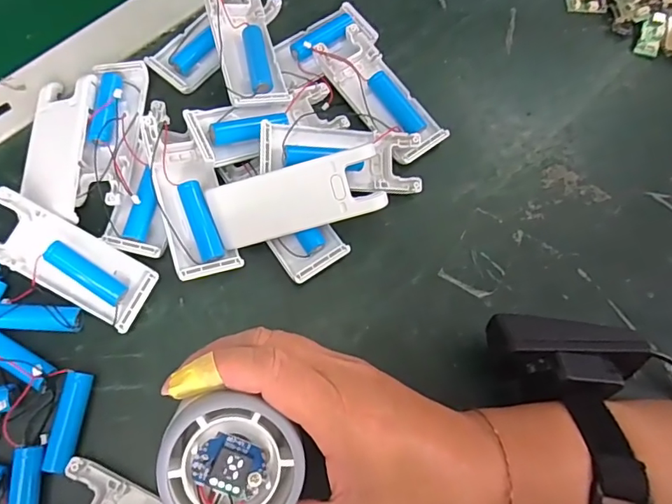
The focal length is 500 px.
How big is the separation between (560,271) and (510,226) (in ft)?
0.13

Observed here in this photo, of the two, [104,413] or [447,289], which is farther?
[447,289]

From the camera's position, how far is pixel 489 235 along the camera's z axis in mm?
331

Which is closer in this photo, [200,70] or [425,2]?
[200,70]

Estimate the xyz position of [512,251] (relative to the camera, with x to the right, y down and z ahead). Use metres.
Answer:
(0.111, -0.001, 0.329)

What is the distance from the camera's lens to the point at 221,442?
0.20 m

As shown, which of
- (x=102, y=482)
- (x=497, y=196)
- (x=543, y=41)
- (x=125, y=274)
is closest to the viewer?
(x=102, y=482)

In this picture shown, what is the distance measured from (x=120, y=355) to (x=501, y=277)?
236 millimetres

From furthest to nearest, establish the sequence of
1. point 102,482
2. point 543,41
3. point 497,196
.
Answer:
point 543,41
point 497,196
point 102,482

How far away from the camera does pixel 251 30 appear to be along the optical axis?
1.073 ft

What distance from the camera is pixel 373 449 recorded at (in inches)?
7.94

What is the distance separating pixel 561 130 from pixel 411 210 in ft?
0.41

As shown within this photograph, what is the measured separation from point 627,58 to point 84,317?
16.58 inches

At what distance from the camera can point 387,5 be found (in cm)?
38.0

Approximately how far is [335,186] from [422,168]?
0.08m

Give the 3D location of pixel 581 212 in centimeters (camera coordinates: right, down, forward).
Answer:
(15.8, -2.6, 34.0)

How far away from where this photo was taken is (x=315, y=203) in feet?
0.96

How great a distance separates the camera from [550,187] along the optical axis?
34.5cm

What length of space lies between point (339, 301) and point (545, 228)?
0.470ft

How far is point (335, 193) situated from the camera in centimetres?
28.9

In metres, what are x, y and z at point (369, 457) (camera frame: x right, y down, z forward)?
(0.012, 0.080, 0.201)

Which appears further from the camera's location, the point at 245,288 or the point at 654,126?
the point at 654,126

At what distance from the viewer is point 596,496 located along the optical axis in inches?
8.95
